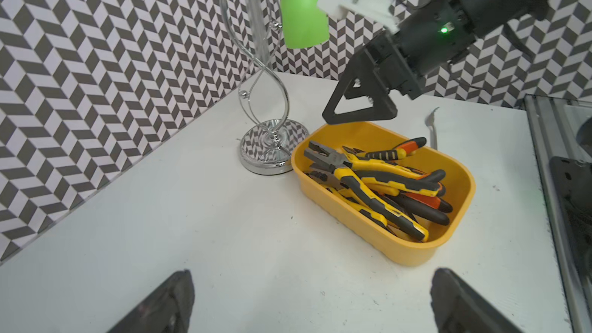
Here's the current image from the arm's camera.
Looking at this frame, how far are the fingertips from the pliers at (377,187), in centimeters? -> 26.6 cm
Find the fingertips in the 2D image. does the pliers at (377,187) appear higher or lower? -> higher
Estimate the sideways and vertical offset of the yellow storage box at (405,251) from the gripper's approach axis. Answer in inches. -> right by 4.8 in / down by 6.3 in
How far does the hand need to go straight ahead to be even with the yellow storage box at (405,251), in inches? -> 5.5 in
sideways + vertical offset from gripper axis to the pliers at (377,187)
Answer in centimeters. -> right by 10.7 cm / down by 12.8 cm
